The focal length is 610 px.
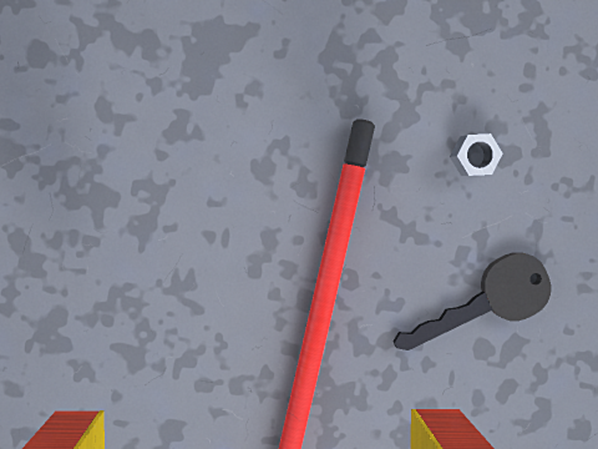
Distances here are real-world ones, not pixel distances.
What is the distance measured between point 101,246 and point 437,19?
0.425 ft

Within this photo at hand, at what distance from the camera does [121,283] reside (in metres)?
0.192

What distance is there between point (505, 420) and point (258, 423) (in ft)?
0.274

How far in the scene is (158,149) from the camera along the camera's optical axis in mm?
191

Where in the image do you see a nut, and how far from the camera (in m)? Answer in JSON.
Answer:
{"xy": [488, 155], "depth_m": 0.200}

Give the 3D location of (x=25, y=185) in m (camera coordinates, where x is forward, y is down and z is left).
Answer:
(0.186, -0.012, 0.085)

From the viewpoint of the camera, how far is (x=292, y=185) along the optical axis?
19.6cm

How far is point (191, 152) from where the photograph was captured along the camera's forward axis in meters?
0.192

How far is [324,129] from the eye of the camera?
0.197 meters

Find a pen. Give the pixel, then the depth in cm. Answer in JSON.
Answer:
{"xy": [327, 283], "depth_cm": 19.3}

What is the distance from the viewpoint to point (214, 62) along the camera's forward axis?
0.626 feet

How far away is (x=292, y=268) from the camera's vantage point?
0.198 metres

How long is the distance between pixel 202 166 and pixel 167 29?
0.144ft

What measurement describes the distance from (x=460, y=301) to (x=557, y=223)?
0.041 metres

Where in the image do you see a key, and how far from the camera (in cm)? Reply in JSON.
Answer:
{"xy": [495, 296], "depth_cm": 20.4}

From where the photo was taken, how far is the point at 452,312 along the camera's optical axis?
203 millimetres

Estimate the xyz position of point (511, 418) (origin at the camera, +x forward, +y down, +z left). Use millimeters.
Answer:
(211, 65, -72)
